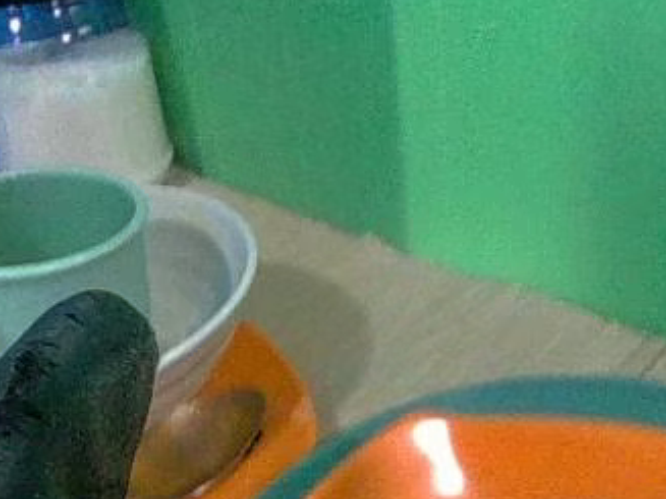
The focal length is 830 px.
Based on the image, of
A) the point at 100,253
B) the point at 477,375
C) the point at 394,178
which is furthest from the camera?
the point at 394,178

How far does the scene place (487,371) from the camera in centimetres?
34.2

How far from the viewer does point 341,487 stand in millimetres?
214

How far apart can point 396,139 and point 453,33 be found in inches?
2.64

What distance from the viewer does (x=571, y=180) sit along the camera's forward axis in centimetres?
33.9

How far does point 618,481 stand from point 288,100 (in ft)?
0.936

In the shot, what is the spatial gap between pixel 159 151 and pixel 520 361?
266mm

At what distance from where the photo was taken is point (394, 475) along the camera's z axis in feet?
0.712

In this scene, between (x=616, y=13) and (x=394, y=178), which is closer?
(x=616, y=13)

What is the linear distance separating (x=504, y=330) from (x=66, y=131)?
27.1cm

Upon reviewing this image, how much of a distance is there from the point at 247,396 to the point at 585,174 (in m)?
0.162

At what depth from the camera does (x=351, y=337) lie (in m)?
0.374

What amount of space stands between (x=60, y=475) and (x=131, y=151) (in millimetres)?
433

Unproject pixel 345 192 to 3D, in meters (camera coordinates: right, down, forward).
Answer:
(0.006, -0.030, 0.441)

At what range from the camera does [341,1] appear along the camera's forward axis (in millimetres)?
385

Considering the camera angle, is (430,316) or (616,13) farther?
(430,316)

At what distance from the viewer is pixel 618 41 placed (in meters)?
0.298

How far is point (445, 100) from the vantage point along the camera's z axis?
1.205ft

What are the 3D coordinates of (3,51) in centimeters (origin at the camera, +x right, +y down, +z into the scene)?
(-18.3, -10.9, 46.2)

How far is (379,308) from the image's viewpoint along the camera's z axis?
15.39 inches

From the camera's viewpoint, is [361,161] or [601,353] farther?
[361,161]

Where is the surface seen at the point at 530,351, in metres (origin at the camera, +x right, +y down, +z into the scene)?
(0.084, 0.044, 0.349)

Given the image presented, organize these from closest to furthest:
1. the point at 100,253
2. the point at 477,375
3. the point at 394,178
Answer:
the point at 100,253 → the point at 477,375 → the point at 394,178
